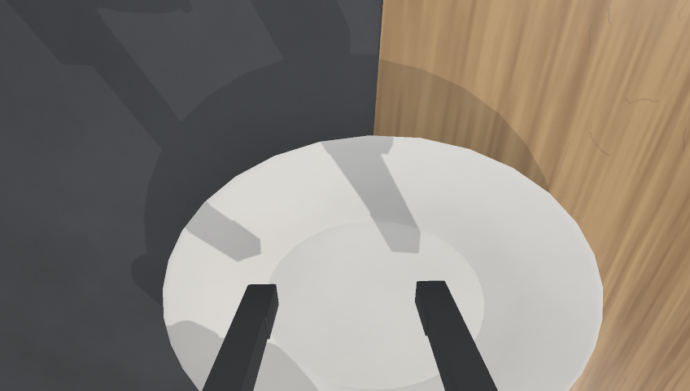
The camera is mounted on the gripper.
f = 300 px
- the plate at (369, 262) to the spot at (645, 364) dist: 0.19 meters
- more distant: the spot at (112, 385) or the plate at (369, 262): the spot at (112, 385)
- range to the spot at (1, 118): 0.15 meters
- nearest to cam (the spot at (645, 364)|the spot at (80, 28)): the spot at (80, 28)
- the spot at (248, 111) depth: 0.14 meters
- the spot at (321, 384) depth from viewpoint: 0.20 meters
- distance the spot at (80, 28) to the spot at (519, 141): 0.20 meters
